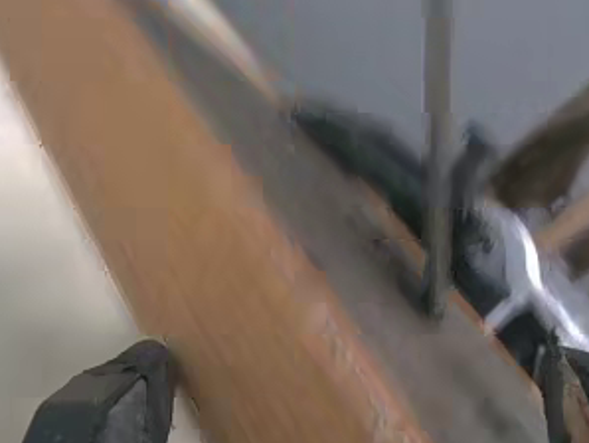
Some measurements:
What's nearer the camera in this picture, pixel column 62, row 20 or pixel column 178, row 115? Pixel column 178, row 115.
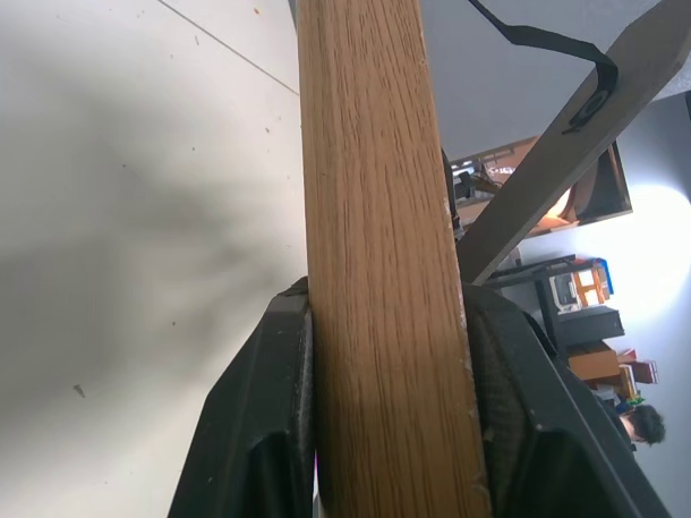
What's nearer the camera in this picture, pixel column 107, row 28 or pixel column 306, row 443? Pixel column 306, row 443.
